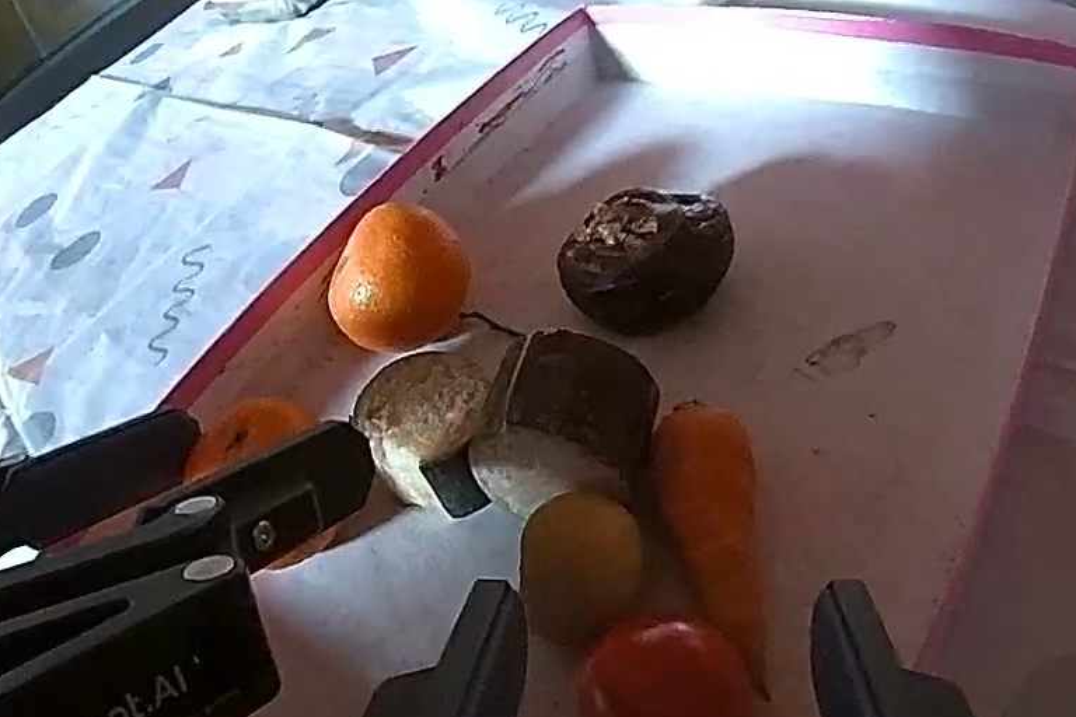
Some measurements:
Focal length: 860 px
Query: The dark round fruit at (650, 256) — how wide is it in reality? Tell me briefly.
Result: Around 4.3 cm across.
Query: Which of the small yellow fruit at (580, 541) or the red tomato at (666, 699) is the shorter distance from the camera? Tell me briefly.
Result: Going with the red tomato.
Query: i need the depth for the dark round fruit at (650, 256)
Tell me briefly.
Result: About 20.3 cm.
